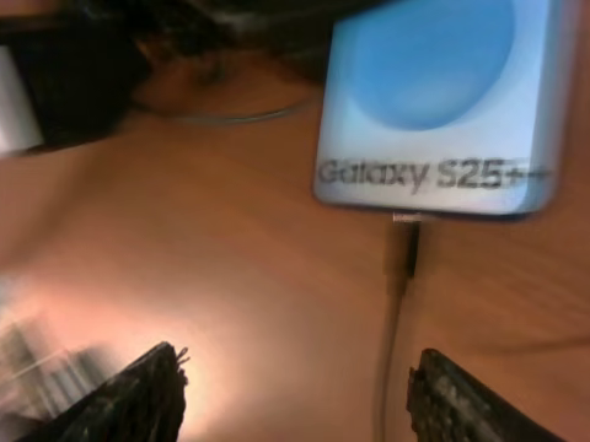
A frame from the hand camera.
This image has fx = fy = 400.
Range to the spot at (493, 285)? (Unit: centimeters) 33.4
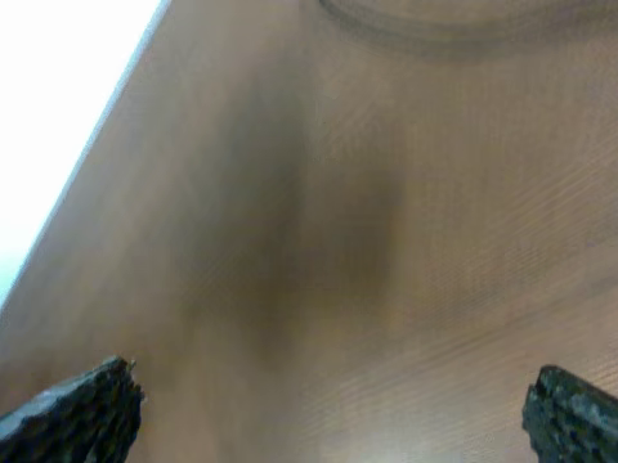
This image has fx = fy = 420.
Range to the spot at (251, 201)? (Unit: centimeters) 35.0
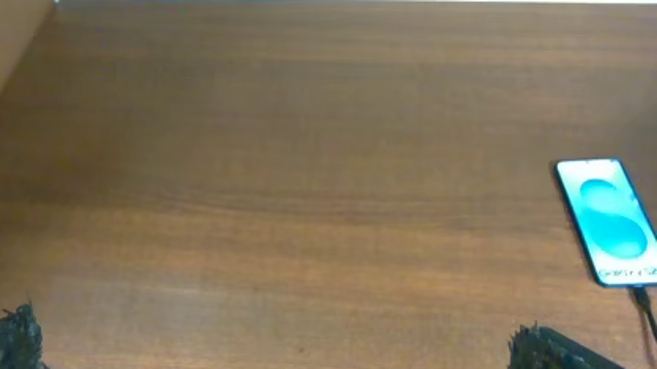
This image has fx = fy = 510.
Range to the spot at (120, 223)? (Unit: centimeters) 59.9
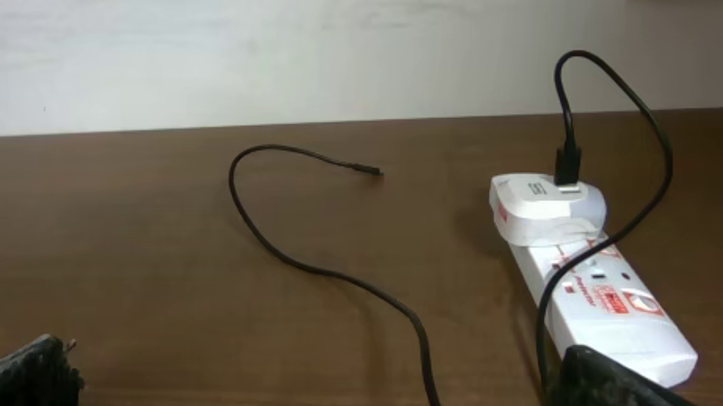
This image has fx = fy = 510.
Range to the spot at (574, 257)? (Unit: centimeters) 35.3
